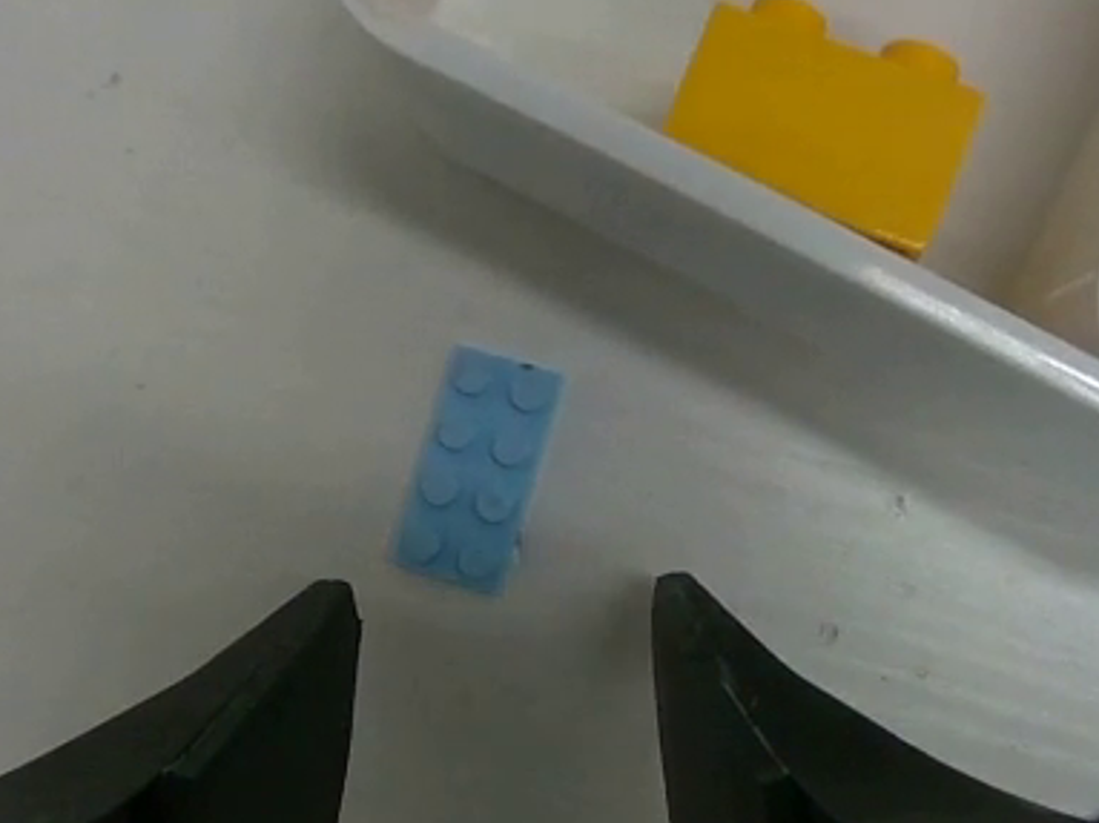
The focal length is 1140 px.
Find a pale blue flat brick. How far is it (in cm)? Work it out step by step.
Pixel: (480, 463)
Endpoints: (447, 582), (508, 358)
Apparent size = √((508 - 447)² + (582 - 358)²) = 232 px
Actual size ≈ 3.2 cm
Depth = focal length × actual size / apparent size = 1140 × 3.2 / 232 = 15.7 cm
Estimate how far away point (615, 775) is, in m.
0.15
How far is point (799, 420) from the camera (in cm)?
15.5
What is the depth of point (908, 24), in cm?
15.4
